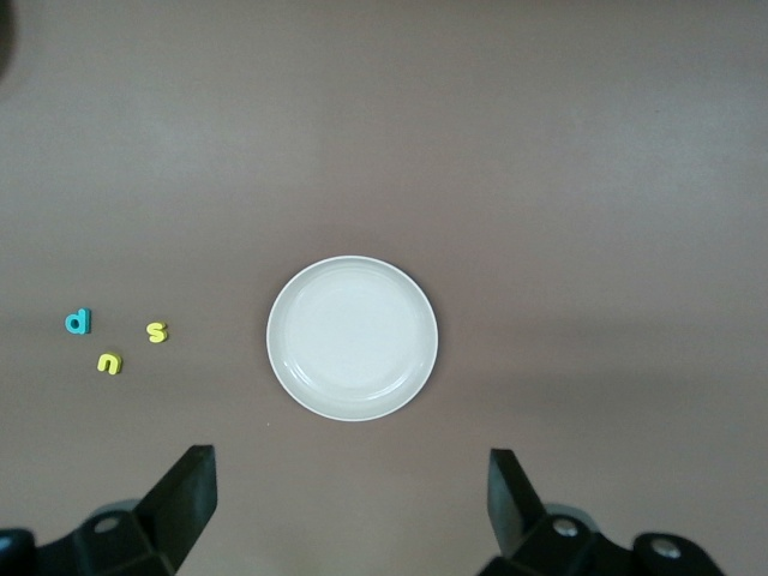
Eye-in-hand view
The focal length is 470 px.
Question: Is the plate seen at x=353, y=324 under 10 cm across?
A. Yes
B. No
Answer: B

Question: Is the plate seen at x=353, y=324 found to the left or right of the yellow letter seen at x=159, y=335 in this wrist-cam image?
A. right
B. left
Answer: A

